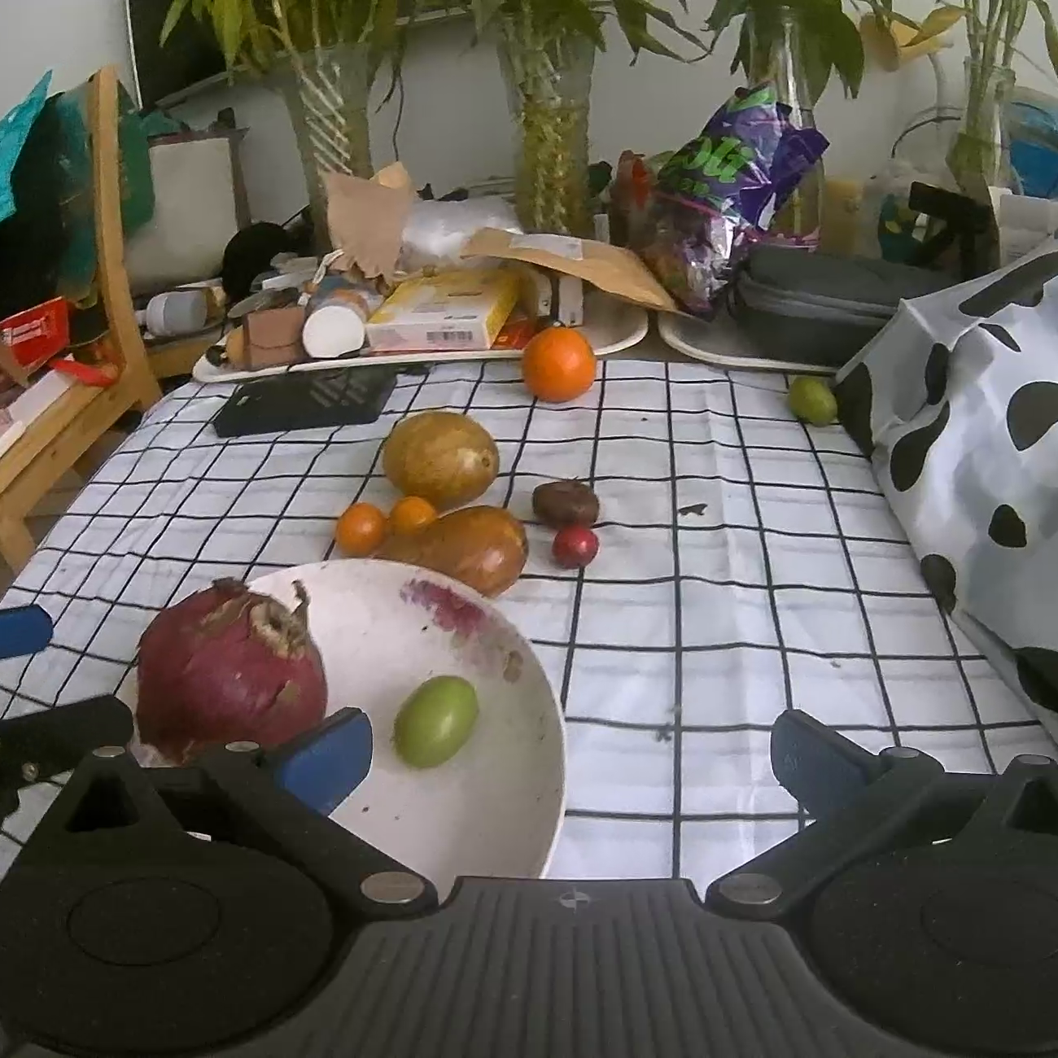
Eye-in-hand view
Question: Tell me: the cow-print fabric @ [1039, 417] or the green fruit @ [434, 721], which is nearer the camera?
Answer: green fruit

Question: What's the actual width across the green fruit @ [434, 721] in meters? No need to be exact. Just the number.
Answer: 0.03

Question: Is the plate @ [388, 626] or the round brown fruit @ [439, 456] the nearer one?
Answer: plate

